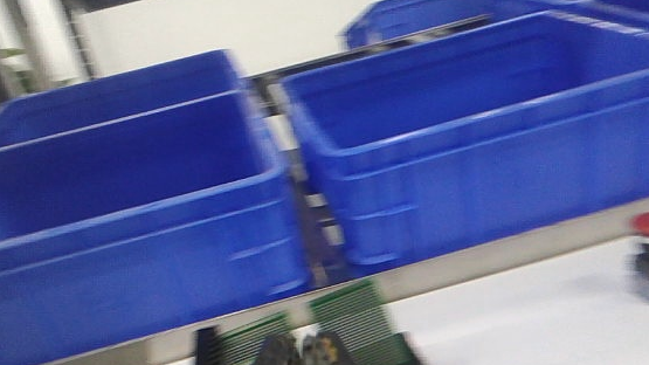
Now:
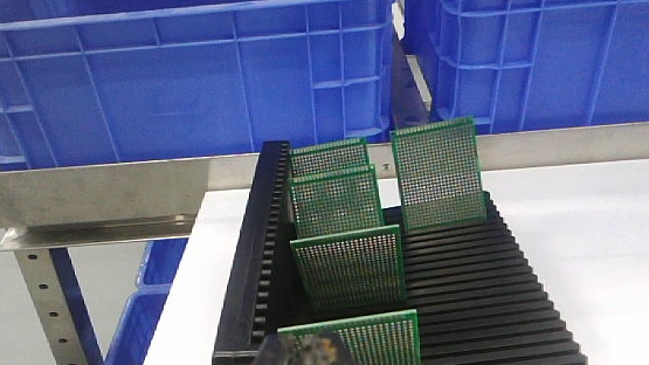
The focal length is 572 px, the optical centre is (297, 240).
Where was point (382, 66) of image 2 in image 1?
[290, 227]
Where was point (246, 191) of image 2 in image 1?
[187, 361]
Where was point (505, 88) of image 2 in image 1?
[399, 227]
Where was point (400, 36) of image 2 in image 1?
[307, 178]
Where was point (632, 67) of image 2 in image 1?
[500, 191]
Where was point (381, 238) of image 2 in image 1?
out of view
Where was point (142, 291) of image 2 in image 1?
out of view
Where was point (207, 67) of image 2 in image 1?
[131, 260]
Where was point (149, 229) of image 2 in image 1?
out of view
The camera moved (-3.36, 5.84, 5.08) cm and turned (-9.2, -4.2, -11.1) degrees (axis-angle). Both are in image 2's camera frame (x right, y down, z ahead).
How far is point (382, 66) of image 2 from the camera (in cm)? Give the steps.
In image 1: (290, 227)
Lens distortion: small
With the camera's turn undone = (290, 227) rotated by (9.2, 4.2, 11.1) degrees = (344, 137)
Disparity in y = 137 - 66 = 71 px
Pixels from centre = 137 - 240 = -103 px
Depth = (focal length * move down - pixels from centre * move ahead) / disparity = (572 * 5.84 - (-103) * 5.08) / 71 = (3340.48 - (-523.24)) / 71 = 3863.72 / 71 = 54.4 cm
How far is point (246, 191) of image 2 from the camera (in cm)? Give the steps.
In image 1: (187, 361)
Lens distortion: small
With the camera's turn undone = (187, 361) rotated by (9.2, 4.2, 11.1) degrees = (220, 248)
Disparity in y = 248 - 191 = 57 px
Pixels from centre = 248 - 240 = 8 px
Depth = (focal length * move down - pixels from centre * move ahead) / disparity = (572 * 5.84 - 8 * 5.08) / 57 = (3340.48 - 40.64) / 57 = 3299.84 / 57 = 57.9 cm
